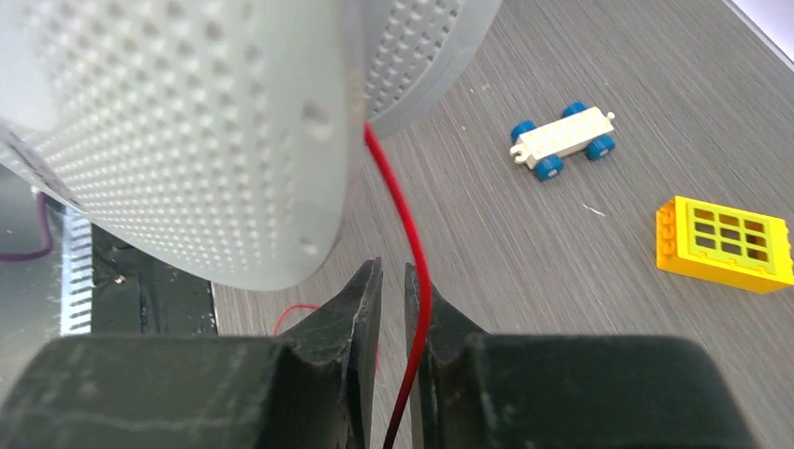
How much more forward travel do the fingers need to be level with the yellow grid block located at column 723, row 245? 0.130 meters from the fingertips.
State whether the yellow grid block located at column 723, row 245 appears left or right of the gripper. Should be right.
